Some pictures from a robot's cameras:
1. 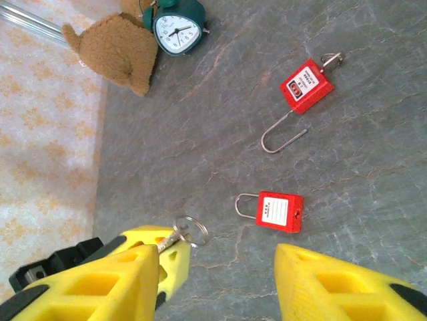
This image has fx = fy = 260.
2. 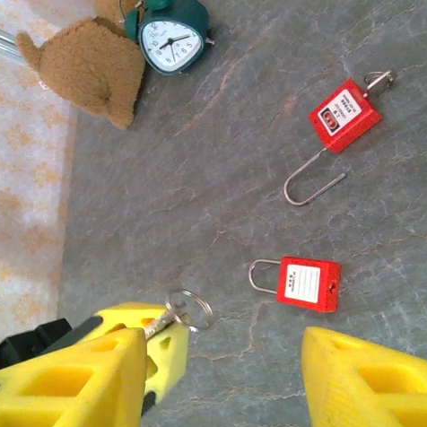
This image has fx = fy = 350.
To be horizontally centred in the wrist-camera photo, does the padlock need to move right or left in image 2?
left

